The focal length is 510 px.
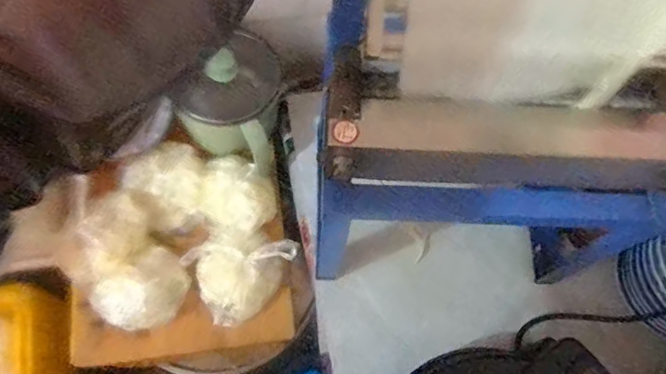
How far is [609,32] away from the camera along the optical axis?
0.445 metres

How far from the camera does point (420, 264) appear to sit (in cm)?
78.1

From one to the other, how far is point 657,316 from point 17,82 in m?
0.740

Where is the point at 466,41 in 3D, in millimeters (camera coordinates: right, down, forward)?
(120, -130, 472)

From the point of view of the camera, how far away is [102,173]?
82.2 centimetres

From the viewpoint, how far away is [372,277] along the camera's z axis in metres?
0.769

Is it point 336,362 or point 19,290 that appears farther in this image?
point 19,290

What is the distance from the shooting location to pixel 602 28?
17.50 inches

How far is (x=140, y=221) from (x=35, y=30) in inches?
22.32

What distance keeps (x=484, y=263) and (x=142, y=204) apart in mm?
540

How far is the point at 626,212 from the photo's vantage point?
55.3cm

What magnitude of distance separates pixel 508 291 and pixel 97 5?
0.683 m

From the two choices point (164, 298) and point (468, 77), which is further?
point (164, 298)

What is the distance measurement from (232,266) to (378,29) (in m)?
0.430

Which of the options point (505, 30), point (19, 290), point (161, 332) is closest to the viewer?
point (505, 30)

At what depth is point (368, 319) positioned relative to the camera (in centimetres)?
75.6

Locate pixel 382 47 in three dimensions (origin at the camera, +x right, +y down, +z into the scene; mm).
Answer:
(45, -127, 475)

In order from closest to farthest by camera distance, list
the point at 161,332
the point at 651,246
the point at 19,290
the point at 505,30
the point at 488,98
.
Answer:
1. the point at 505,30
2. the point at 488,98
3. the point at 651,246
4. the point at 161,332
5. the point at 19,290

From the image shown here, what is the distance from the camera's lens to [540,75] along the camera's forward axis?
19.30 inches

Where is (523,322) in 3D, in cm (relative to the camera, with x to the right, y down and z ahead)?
(27.6, 19.7, 74.7)

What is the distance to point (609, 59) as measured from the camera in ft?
1.514

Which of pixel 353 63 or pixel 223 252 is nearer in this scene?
pixel 353 63

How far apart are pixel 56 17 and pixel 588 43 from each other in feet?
1.361
